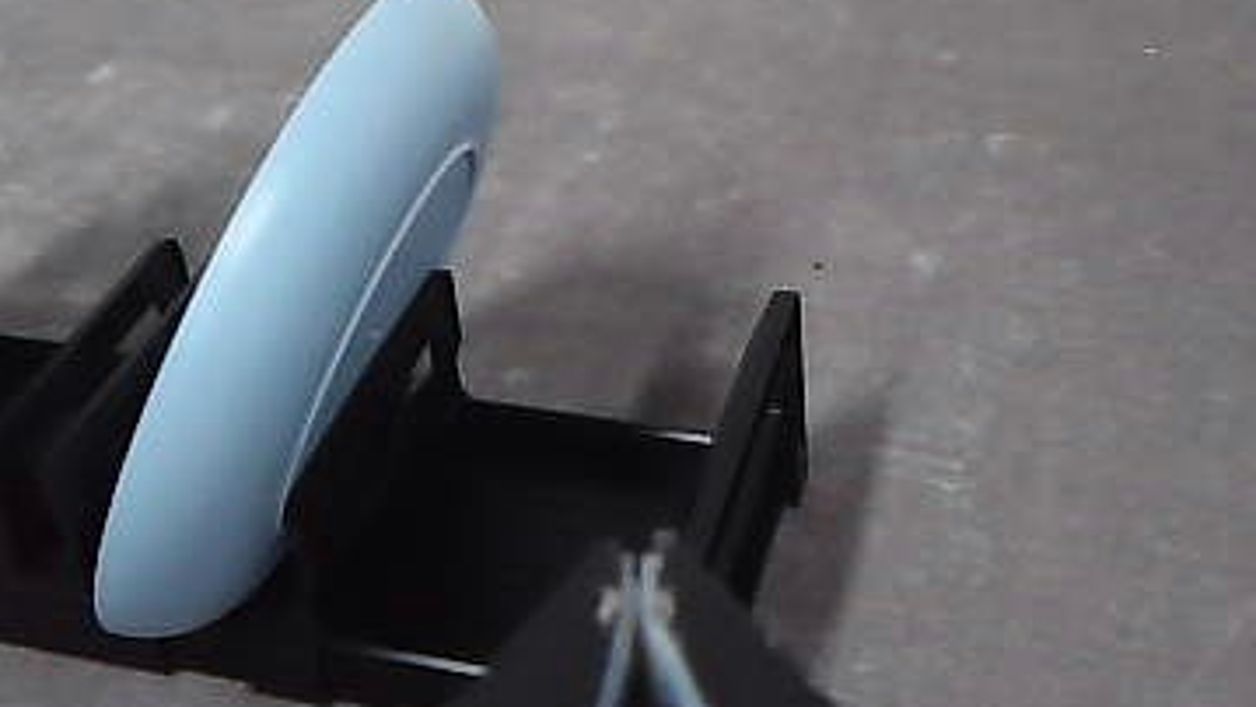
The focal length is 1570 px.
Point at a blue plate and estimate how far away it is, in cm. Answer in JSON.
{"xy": [351, 211], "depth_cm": 35.4}
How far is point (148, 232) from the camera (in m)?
0.647
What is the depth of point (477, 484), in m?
0.507
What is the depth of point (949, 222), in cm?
60.2
